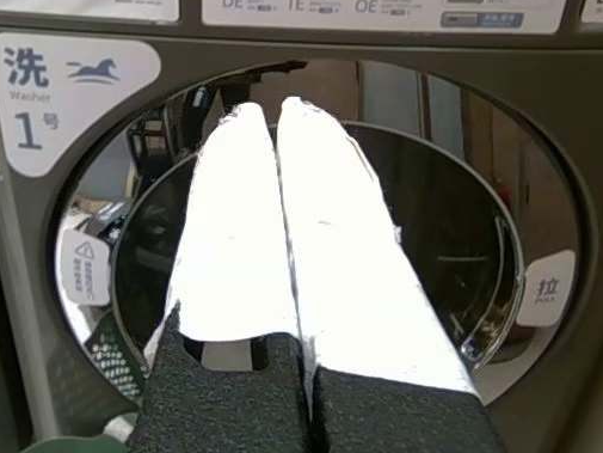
Query: I need the actual distance from the surface at column 123, row 80 to the surface at column 228, row 41, not the on-screen one.
Result: 98 mm
Query: Looking at this photo, is the surface at column 123, row 80 or the surface at column 110, row 399 farther from where the picture was taken?
Result: the surface at column 110, row 399
Query: How far is it from the surface at column 167, row 176 over to the surface at column 151, row 138?
Result: 46 mm
Query: The surface at column 110, row 399 from the surface at column 595, row 120, distance?
Result: 605 mm
